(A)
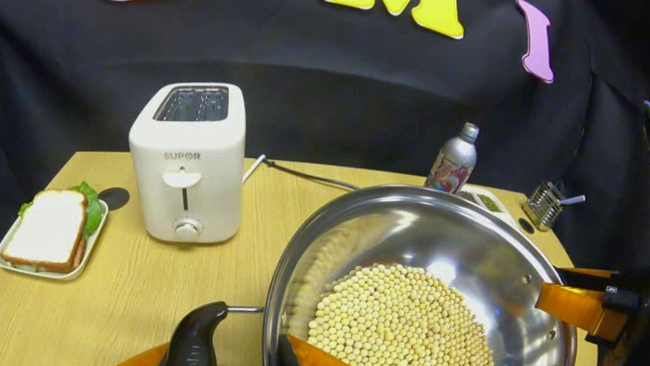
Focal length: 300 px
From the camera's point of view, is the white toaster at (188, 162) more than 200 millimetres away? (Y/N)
Y
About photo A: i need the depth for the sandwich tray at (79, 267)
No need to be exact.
220 millimetres, roughly.
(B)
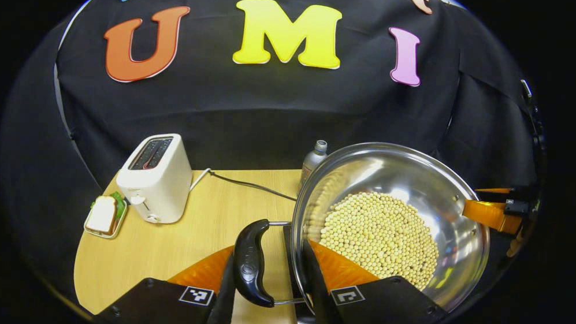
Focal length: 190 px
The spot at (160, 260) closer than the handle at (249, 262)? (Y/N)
N
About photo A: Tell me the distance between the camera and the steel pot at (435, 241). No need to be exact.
That's 249 millimetres.
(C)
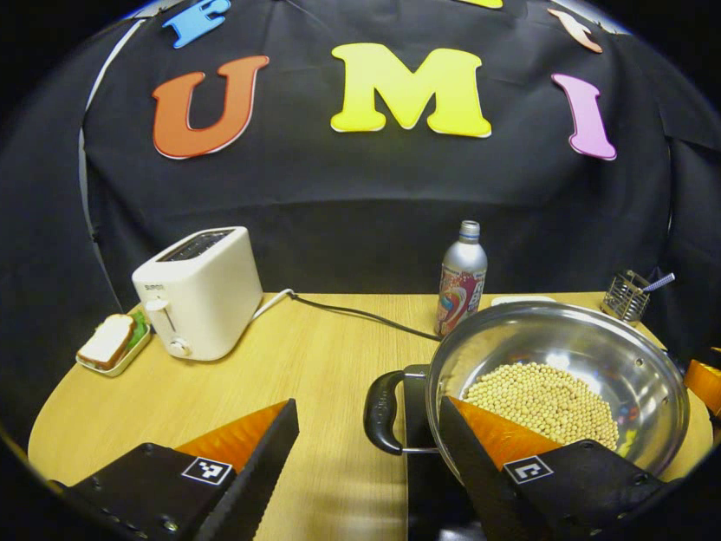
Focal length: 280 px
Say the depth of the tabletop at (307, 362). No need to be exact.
It's 338 millimetres away.
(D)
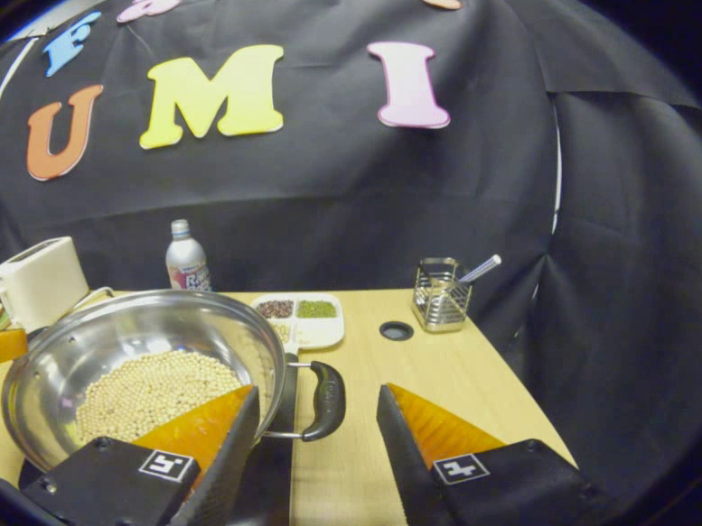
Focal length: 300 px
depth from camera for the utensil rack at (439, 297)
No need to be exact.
It's 412 millimetres away.
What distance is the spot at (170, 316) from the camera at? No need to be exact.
Looks like 281 millimetres.
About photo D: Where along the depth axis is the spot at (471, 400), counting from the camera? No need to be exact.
Roughly 287 millimetres.
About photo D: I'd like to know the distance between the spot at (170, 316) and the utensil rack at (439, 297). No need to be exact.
It comes to 361 millimetres.
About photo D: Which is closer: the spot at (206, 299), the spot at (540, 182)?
The nearer one is the spot at (206, 299).
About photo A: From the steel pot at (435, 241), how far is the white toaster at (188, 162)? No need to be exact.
Straight line: 237 millimetres.
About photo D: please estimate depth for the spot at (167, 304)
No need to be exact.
Estimated at 283 millimetres.
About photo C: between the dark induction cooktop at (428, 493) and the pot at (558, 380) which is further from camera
The farther one is the pot.
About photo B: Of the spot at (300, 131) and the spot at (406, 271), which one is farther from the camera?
the spot at (300, 131)
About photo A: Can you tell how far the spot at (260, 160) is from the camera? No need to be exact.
Its depth is about 501 millimetres.
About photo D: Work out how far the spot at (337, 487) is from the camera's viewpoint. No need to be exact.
It's 177 millimetres away.
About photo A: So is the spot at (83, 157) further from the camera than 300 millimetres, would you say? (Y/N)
Y
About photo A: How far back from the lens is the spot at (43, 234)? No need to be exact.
It's 216 millimetres away.
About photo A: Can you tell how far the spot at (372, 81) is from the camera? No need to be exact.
Close to 577 millimetres.
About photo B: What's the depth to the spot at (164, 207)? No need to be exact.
317 millimetres or so.
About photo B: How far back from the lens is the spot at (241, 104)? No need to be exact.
Roughly 527 millimetres.
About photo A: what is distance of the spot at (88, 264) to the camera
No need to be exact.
Roughly 244 millimetres.
